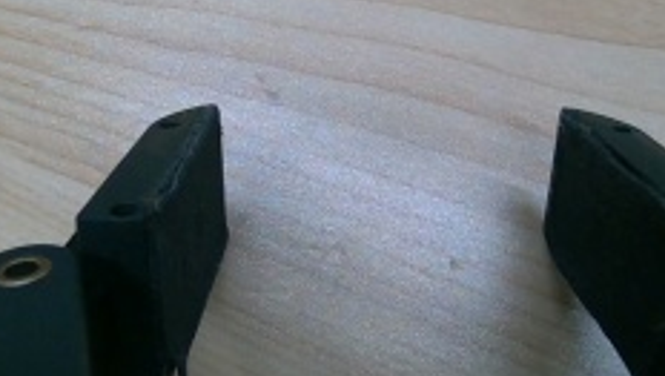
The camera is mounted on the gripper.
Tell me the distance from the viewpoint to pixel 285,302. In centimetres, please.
Roughly 10.3 centimetres from the viewpoint.
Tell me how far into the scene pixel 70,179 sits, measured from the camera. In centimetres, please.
Depth: 11.2 centimetres.
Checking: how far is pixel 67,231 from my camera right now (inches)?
Pixel 67,231 sits about 4.3 inches away.
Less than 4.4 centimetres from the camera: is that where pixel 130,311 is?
no
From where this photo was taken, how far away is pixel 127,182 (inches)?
Estimated at 2.8 inches.
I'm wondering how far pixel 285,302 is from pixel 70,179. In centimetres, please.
4.5 centimetres
